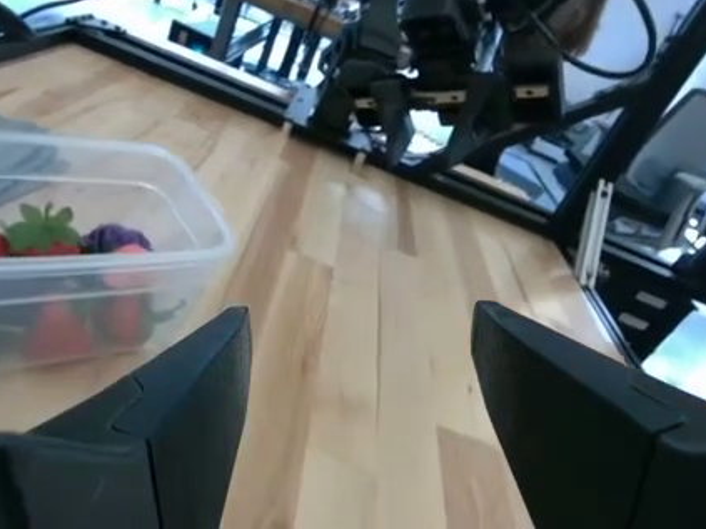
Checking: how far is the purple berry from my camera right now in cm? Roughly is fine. ~32 cm
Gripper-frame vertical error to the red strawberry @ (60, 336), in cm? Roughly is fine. Down: 8 cm
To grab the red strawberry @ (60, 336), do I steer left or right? Left
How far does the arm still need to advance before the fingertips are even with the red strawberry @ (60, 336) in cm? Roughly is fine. ~14 cm
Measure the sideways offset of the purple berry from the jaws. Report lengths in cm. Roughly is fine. Left: 13 cm
